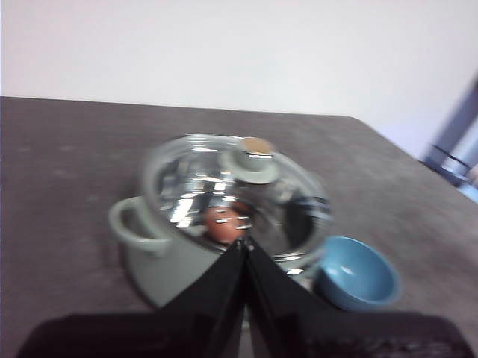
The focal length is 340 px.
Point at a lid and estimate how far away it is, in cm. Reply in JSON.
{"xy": [226, 198], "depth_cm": 51.1}
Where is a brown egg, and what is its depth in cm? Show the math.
Pixel: (226, 224)
Opposite edges: (205, 214), (241, 234)
Size in the image = √((241 − 205)² + (234 − 214)²) = 41 px
Physical size ≈ 5.4 cm
Distance = focal length × physical size / size in the image = 340 × 5.4 / 41 = 44.8 cm
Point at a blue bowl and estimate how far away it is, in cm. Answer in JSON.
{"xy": [355, 277], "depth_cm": 51.5}
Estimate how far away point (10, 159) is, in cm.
54.3
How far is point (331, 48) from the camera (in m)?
1.020
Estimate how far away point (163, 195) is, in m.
0.431
